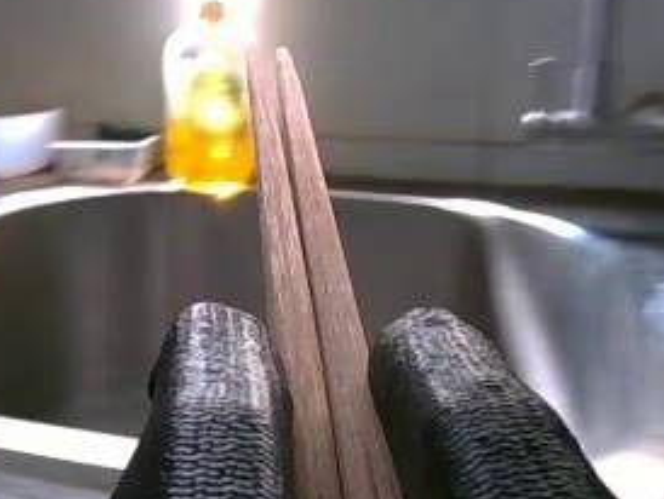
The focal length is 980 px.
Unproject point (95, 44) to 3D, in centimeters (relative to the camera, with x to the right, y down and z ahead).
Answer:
(-20.9, -18.1, 85.5)

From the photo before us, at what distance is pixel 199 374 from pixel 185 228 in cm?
71.0

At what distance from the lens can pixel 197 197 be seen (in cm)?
78.4

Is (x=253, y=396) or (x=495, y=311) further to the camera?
(x=495, y=311)

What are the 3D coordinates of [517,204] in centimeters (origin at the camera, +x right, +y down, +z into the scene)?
(13.5, -3.3, 74.6)

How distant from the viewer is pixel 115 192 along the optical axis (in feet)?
2.527

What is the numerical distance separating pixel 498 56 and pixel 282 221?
0.657 metres

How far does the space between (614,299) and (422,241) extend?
0.200 m

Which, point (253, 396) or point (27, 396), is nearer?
point (253, 396)

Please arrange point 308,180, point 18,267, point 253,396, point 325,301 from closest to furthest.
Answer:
point 253,396 < point 325,301 < point 308,180 < point 18,267

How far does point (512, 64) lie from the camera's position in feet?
2.524

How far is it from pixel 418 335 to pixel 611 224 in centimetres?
61.5

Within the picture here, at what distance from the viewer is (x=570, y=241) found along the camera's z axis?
0.654 metres

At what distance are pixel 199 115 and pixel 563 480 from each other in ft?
2.367

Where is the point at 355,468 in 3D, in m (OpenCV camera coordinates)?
(0.002, 0.020, 0.090)

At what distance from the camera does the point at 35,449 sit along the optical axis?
1.089ft

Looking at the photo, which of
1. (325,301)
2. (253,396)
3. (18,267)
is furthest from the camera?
(18,267)

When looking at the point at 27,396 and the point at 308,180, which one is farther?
the point at 27,396

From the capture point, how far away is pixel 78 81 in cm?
86.7

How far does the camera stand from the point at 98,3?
847 millimetres

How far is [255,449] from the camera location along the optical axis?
73 mm

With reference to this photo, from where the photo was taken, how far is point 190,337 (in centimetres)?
9.6

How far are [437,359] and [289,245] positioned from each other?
48 mm
